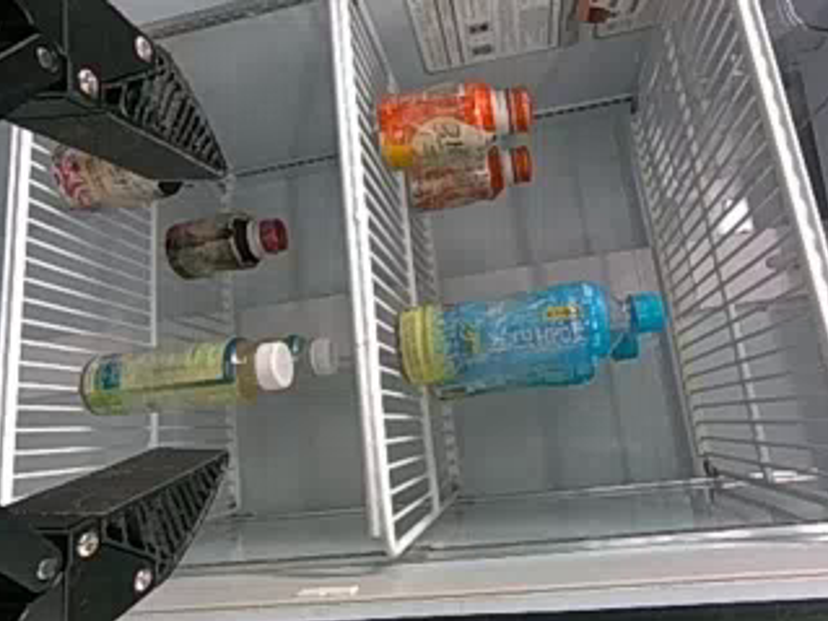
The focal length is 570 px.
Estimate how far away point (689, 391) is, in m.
0.646
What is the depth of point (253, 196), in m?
0.792
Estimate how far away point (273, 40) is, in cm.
54.3
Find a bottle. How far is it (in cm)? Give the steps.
Location: (528, 341)
Opposite edges: (404, 358), (663, 321)
Apparent size = sqrt((663 - 404)**2 + (358 - 321)**2) = 262 px
Real size ~ 20.2 cm
Depth = focal length * real size / apparent size = 570 * 20.2 / 262 = 43.9 cm
